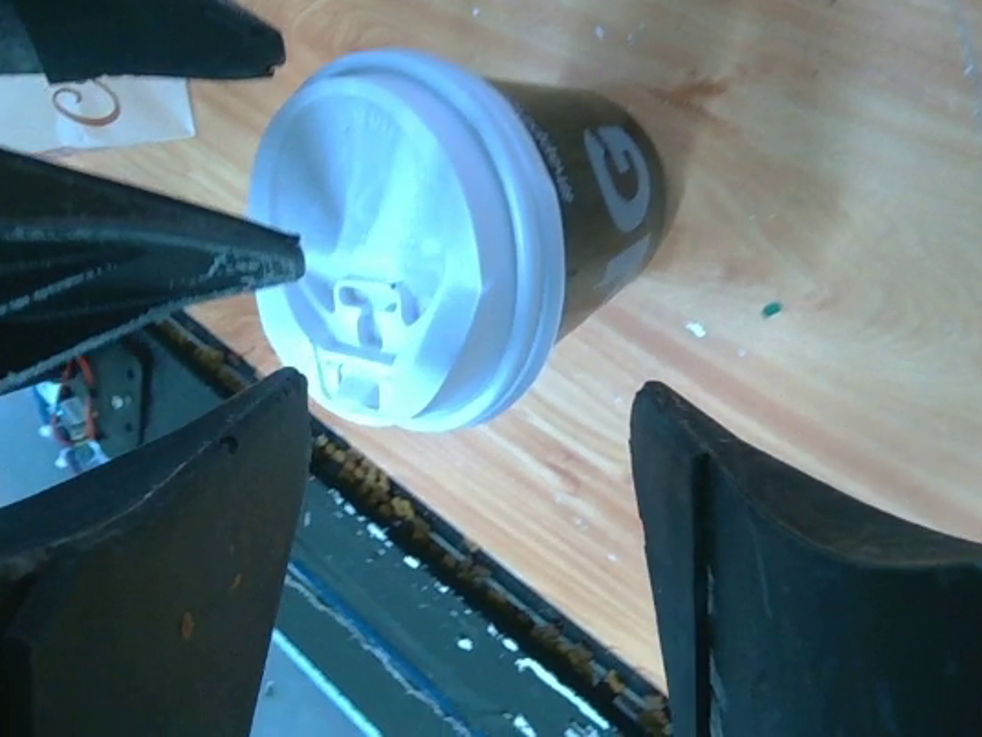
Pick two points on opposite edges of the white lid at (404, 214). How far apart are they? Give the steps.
Actual span ≈ 8.4 cm
Edges: (388, 53), (426, 430)
Span in the image = √((426 - 388)² + (430 - 53)²) = 379 px
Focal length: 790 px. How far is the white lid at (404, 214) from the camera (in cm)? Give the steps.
Depth = focal length · actual span / span in the image = 790 · 8.4 / 379 = 17.5 cm
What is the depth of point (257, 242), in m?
0.160
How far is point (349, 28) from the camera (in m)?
0.303
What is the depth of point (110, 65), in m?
0.186
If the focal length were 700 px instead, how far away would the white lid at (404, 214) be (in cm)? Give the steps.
Depth = focal length · actual span / span in the image = 700 · 8.4 / 379 = 15.5 cm
